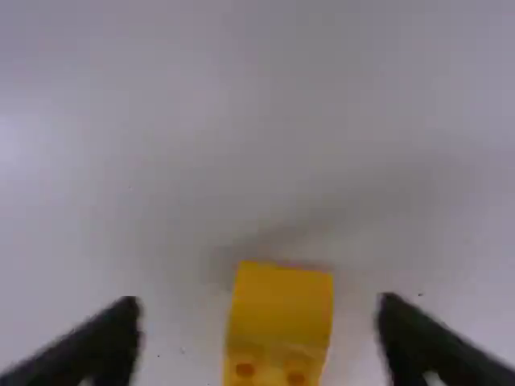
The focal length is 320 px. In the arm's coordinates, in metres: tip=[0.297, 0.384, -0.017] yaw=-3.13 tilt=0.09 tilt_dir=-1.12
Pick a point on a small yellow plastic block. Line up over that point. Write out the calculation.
Small yellow plastic block: pixel (278, 310)
Going straight down, the gripper lands at: (260, 312)
Error right in the image: about 0.006 m
Error up in the image: about 0.003 m
Image right, in the arm's axes = (cos(yaw), sin(yaw)) = (cos(-3.13), sin(-3.13)) = (-1.000, -0.012)
Image up, in the arm's axes = (-sin(yaw), cos(yaw)) = (0.012, -1.000)
Move = error right * image right + error up * image up = 0.006 * (-1.000, -0.012) + 0.003 * (0.012, -1.000) = (-0.006, -0.003) m
New position = tip + move = (0.297, 0.384) + (-0.006, -0.003) = (0.291, 0.381) m
Length of the move = sqrt((-0.006)^2 + (-0.003)^2) = 0.007 m
Lined up already (within 0.02 m)? 0.007 < 0.02, so yes
